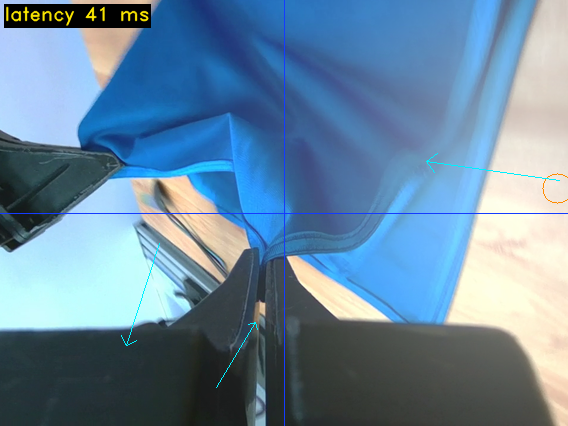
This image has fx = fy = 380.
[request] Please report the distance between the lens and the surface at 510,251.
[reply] 193 millimetres
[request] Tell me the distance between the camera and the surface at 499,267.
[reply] 201 millimetres
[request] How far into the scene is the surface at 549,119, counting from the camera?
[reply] 158 millimetres
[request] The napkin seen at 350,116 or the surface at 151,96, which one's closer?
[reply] The napkin seen at 350,116
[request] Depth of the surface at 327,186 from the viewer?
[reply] 234 millimetres
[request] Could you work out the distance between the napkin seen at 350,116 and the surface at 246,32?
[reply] 102 millimetres
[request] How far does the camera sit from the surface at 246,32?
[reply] 263 millimetres
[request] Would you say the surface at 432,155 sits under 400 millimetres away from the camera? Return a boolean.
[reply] True
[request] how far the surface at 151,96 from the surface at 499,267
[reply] 240 millimetres
